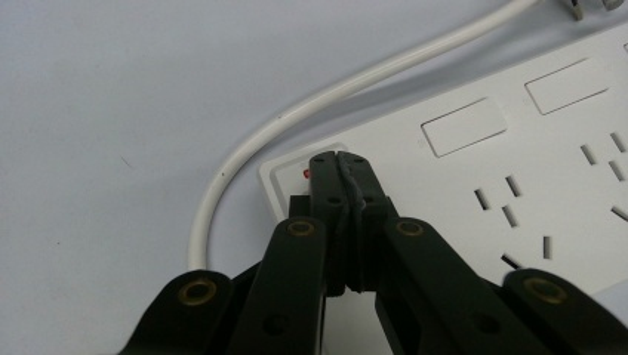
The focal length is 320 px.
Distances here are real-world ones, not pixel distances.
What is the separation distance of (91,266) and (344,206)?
0.115 metres

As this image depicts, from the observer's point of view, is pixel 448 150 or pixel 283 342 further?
pixel 448 150

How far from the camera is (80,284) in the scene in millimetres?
129

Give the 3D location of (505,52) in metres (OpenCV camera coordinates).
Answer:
(0.091, -0.060, 0.152)

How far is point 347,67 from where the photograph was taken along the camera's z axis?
0.150 m

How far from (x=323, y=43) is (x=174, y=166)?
8.9 centimetres

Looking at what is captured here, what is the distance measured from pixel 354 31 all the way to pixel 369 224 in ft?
0.364

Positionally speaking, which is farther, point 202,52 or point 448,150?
point 202,52

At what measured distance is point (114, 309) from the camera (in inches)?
5.01

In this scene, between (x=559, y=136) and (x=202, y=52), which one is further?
(x=202, y=52)

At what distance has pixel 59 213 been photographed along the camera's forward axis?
0.135 m

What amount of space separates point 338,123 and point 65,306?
0.135m

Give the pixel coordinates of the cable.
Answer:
[289,117]

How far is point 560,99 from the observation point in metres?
0.120

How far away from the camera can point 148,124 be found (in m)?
0.143

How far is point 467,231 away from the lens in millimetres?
111

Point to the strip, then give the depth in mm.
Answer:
[519, 148], 116 mm

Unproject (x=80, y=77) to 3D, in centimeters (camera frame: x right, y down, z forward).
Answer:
(-10.8, -4.6, 14.7)

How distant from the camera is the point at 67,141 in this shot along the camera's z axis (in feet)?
0.462
